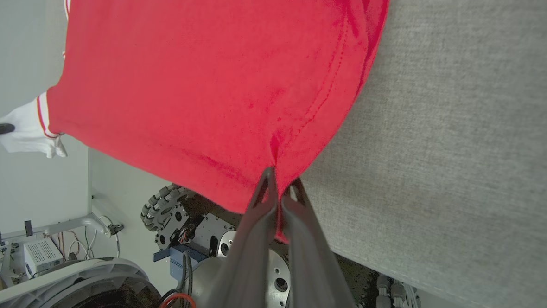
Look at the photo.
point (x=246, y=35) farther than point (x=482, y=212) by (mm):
45
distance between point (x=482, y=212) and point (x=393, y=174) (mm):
42
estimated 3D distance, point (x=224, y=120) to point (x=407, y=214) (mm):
129
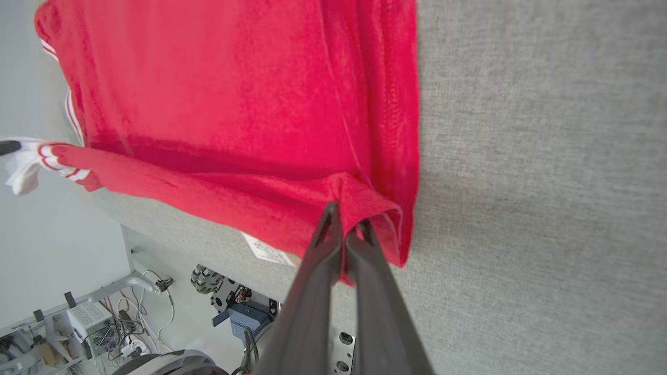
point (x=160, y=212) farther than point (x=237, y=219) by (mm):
93
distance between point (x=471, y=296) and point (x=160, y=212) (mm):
280
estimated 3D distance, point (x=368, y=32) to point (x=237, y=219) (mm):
129
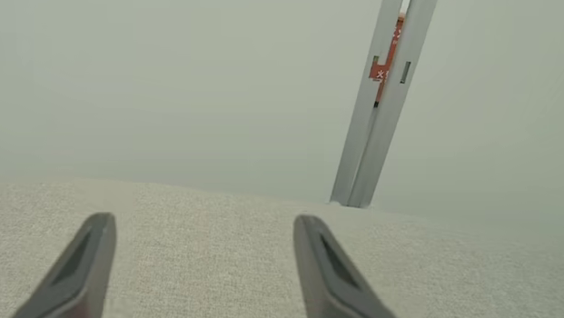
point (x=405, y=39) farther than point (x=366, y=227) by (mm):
290
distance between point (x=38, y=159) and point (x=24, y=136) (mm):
49
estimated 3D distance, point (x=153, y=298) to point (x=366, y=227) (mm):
255
